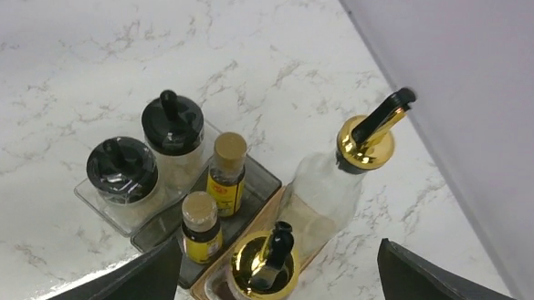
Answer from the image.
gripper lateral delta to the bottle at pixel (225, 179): 52 millimeters left
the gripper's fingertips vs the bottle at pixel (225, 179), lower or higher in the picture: lower
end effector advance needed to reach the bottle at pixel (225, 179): 164 millimeters
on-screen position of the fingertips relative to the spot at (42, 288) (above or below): above
